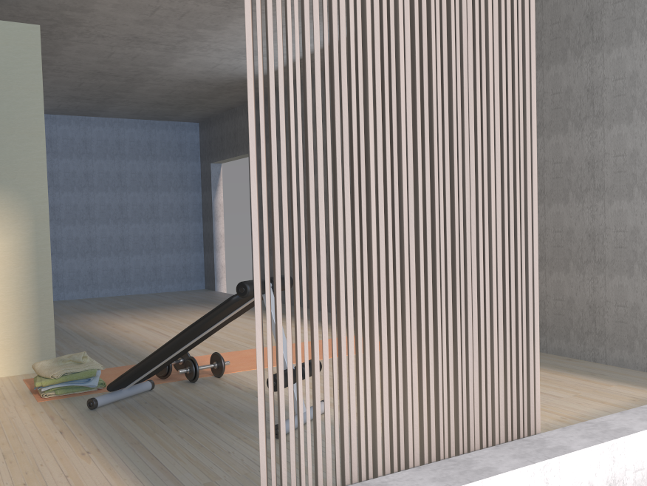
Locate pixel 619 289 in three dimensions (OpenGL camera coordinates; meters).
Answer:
(1.98, -0.31, -4.41)

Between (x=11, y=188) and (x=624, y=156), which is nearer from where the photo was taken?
(x=624, y=156)

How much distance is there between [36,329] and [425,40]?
382 cm

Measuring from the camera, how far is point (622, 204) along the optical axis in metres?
4.38

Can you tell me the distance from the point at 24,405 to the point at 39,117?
6.89ft

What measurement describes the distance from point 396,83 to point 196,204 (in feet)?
30.0

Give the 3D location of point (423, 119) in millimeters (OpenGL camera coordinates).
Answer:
(312, 385, -2060)

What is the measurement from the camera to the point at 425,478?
192cm

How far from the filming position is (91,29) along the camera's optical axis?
5687 mm

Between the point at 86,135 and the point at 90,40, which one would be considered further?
the point at 86,135

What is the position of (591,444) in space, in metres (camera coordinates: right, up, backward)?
(0.89, -0.67, -2.18)

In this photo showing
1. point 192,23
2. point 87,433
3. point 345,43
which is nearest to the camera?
point 345,43

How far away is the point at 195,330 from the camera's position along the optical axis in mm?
3424

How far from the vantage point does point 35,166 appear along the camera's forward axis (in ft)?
15.5

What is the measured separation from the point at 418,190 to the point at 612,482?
1.20 meters

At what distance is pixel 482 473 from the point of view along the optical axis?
6.39ft

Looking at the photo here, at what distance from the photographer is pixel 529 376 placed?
2313mm

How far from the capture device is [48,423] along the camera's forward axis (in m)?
3.46

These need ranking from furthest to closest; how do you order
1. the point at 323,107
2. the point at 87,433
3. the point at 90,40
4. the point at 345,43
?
the point at 323,107
the point at 90,40
the point at 87,433
the point at 345,43

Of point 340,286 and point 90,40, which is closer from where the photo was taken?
point 340,286

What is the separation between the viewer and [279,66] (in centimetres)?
178

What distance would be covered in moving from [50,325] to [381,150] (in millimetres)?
3674

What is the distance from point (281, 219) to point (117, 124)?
3.51 metres
